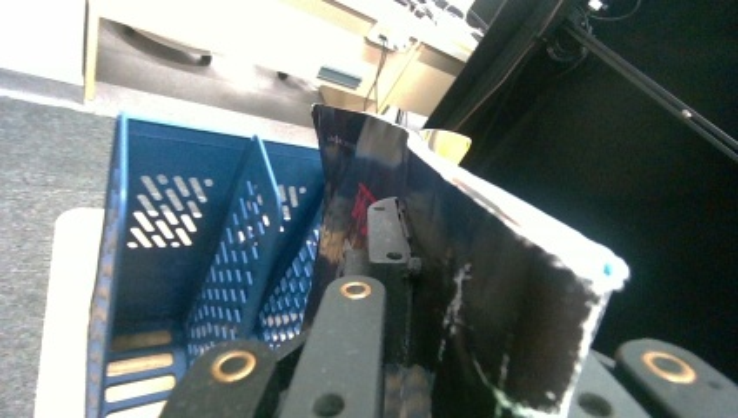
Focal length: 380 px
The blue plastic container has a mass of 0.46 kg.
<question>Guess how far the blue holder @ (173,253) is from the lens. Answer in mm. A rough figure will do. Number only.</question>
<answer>334</answer>
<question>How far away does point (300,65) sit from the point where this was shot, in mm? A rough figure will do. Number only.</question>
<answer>1604</answer>
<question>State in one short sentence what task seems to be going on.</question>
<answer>The gripper seems to be putting a glossy bound item into a divided rack or taking it out.</answer>
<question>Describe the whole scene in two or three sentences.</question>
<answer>A dark robotic gripper with brass-colored rings holds a worn, dark, glossy item with bent covers or pages. To the left is a blue plastic holder with slotted walls and a divider, standing on a white surface. Grey carpet and pale furniture are visible in the background, and a black area fills the right side.</answer>
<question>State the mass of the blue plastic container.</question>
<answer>0.46 kg</answer>
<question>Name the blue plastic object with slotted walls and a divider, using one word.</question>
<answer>Holder</answer>
